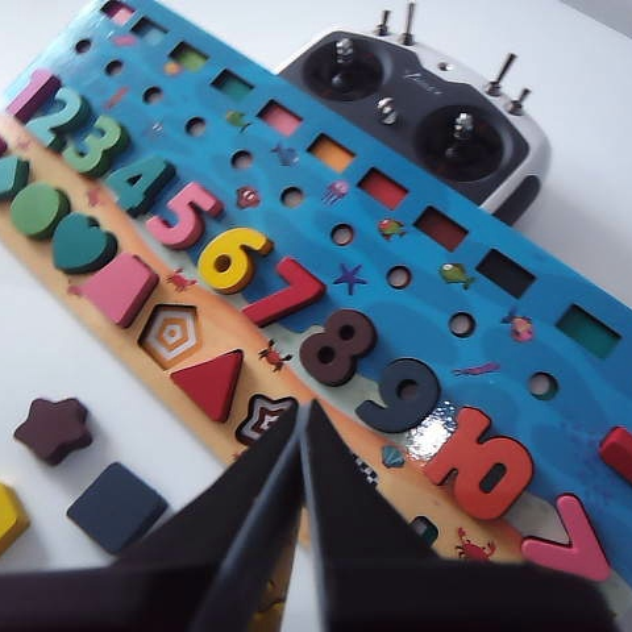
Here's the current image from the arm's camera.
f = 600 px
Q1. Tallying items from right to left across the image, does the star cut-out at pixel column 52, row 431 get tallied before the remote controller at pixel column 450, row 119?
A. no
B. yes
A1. A.

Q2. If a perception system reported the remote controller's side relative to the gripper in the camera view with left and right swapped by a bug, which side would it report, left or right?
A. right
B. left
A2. B.

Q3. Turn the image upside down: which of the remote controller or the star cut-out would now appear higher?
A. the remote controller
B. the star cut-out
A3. B.

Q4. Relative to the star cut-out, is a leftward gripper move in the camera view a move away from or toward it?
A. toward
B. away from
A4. A.

